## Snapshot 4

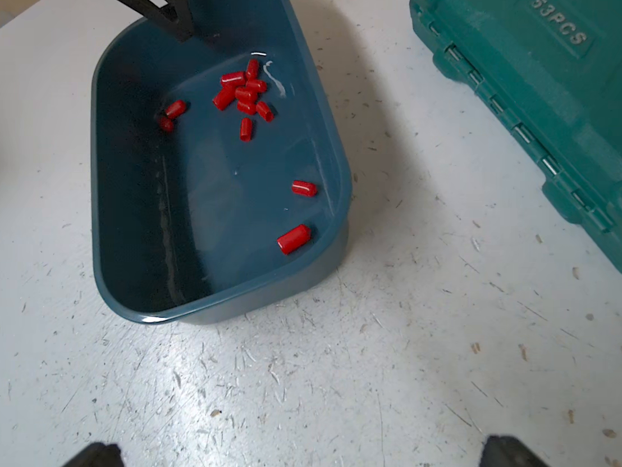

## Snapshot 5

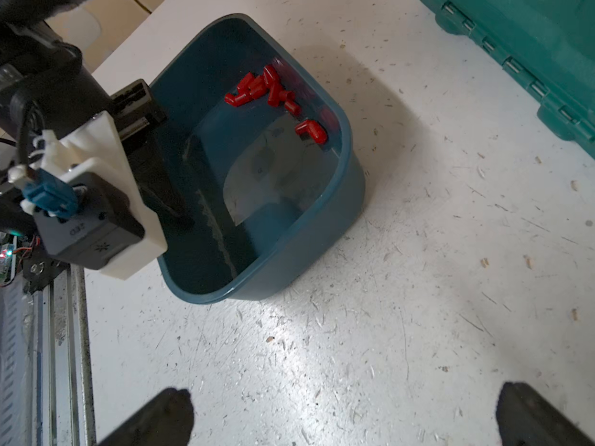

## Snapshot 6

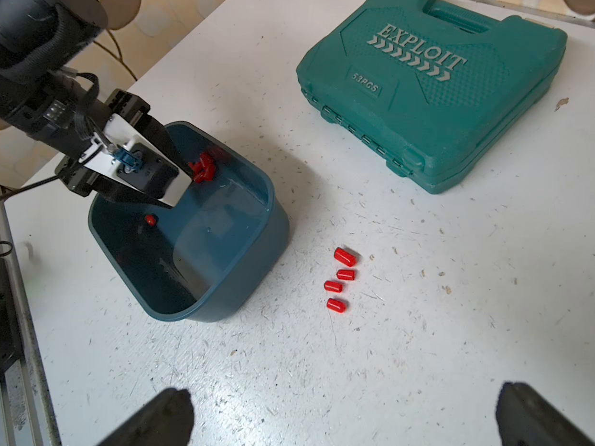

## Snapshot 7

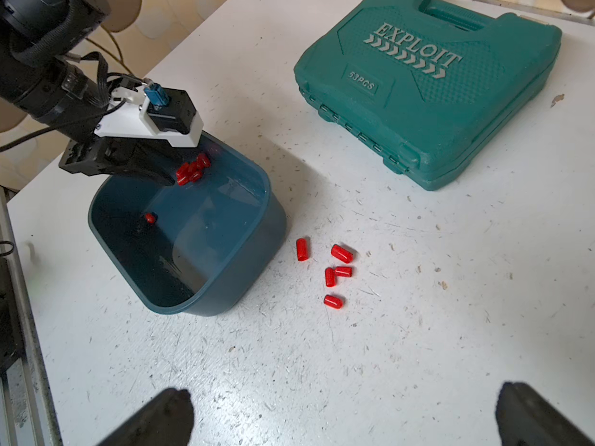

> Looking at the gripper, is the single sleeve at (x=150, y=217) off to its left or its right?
The single sleeve at (x=150, y=217)? left.
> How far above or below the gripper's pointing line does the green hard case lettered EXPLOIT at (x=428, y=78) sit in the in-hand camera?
Approximately 0.067 m up.
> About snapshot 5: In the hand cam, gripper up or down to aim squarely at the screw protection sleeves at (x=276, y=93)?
I'd say up.
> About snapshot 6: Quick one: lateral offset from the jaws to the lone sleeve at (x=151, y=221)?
Maybe 0.250 m left.
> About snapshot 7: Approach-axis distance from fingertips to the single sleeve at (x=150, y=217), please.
Approx. 0.329 m.
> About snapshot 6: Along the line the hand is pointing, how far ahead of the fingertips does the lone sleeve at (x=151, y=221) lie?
0.319 m forward.
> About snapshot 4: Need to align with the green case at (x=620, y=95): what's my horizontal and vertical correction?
0.163 m right and 0.069 m up should do it.
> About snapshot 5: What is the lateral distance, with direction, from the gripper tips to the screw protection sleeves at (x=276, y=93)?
0.061 m left, approximately.
